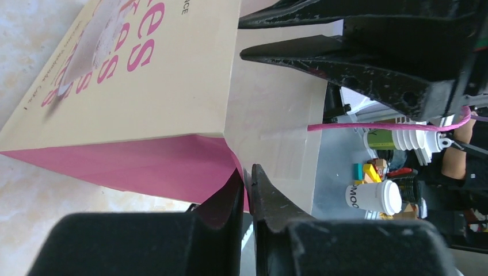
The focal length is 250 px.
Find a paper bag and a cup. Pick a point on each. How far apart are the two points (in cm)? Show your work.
Paper bag: pixel (146, 112), depth ≈ 12.0 cm
Cup: pixel (373, 196), depth ≈ 65.0 cm
Offset across the image ≈ 41.5 cm
Depth offset = 65.0 - 12.0 = 53.0 cm
Total distance = sqrt(offset across the image^2 + depth offset^2) = sqrt(41.5^2 + 53.0^2) = 67.3 cm
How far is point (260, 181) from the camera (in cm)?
11.3
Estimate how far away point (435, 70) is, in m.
0.114
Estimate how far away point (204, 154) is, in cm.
12.4
